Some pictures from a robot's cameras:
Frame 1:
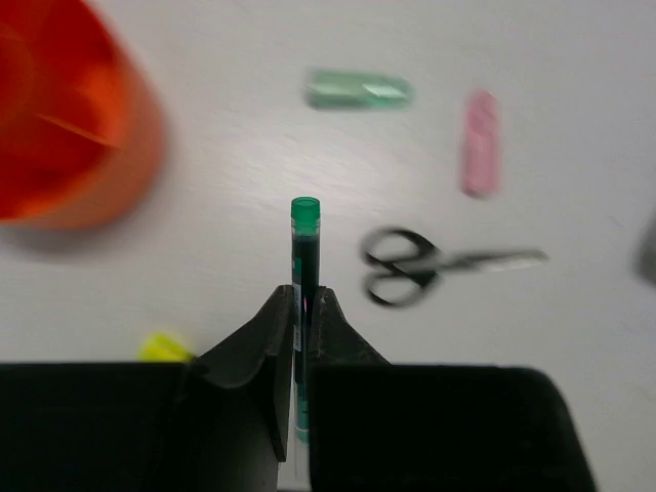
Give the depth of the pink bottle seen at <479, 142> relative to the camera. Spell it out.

Thirteen inches.

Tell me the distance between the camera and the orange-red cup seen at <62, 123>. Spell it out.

Nine inches.

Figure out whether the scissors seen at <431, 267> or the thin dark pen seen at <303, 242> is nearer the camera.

The thin dark pen.

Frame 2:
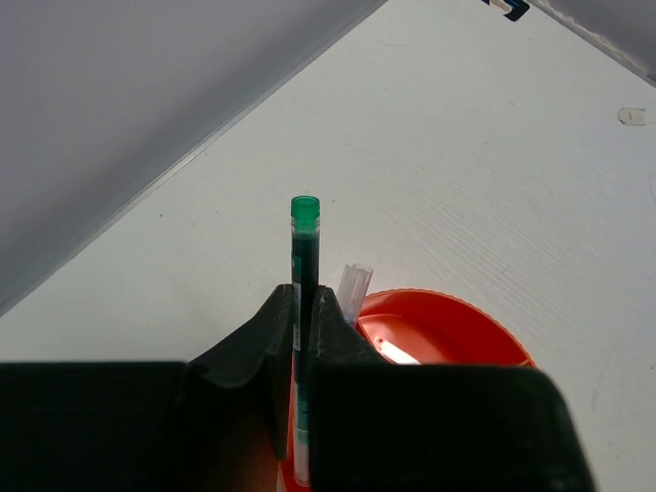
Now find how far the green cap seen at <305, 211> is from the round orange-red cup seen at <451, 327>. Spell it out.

Six inches.

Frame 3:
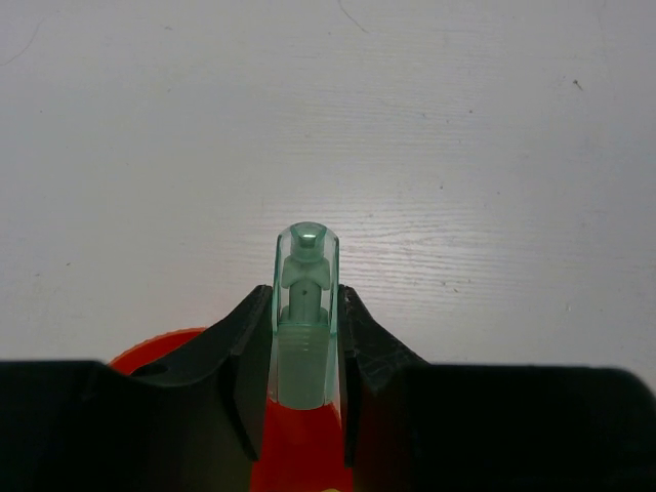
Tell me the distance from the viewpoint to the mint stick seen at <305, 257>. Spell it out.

Five inches.

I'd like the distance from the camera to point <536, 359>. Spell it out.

Eleven inches.

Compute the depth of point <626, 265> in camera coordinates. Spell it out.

Eleven inches.

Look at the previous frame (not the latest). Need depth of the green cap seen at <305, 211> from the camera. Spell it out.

Five inches.

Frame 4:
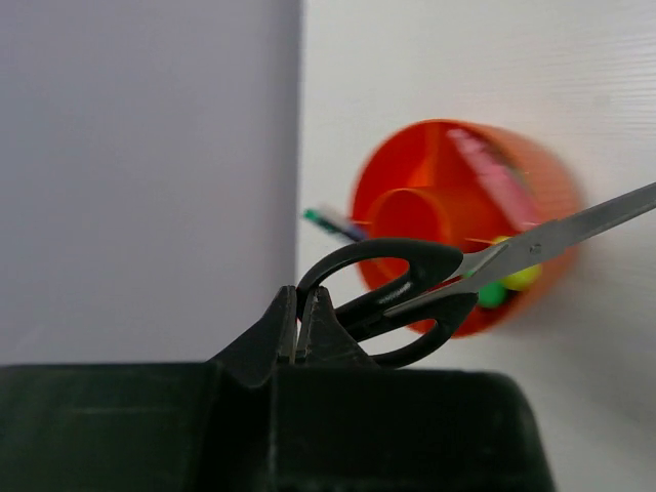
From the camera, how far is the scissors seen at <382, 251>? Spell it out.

Five inches.

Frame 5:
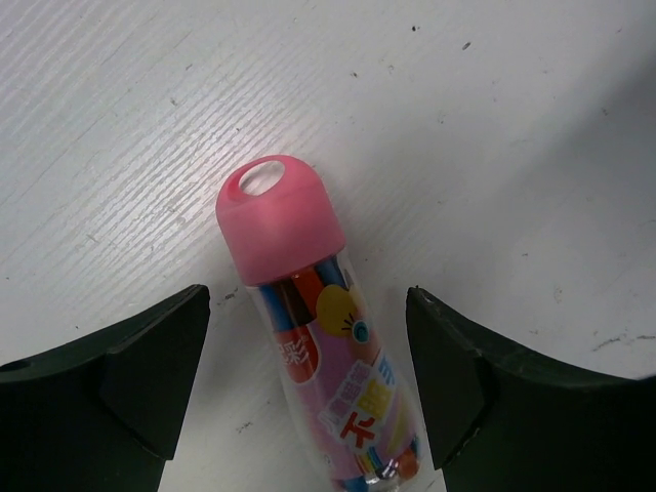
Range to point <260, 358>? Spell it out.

Seven inches.

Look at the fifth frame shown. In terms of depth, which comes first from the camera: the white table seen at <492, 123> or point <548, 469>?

Point <548, 469>.

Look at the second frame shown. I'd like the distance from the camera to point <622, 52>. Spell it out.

Seventeen inches.

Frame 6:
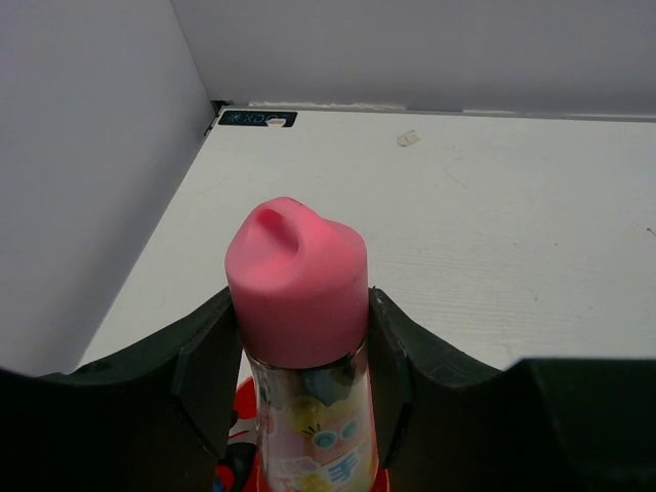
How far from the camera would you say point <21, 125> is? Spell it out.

Thirteen inches.

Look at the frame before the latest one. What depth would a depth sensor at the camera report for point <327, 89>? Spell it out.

Seven inches.

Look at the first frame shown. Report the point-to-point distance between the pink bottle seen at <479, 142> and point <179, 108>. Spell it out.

Ten inches.

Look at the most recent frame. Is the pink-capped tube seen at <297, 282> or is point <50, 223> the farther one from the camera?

Point <50, 223>.

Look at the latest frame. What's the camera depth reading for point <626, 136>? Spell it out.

Eighteen inches.

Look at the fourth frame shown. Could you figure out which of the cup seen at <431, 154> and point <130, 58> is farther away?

Point <130, 58>.

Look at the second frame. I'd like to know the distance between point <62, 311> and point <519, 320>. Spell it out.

Fourteen inches.

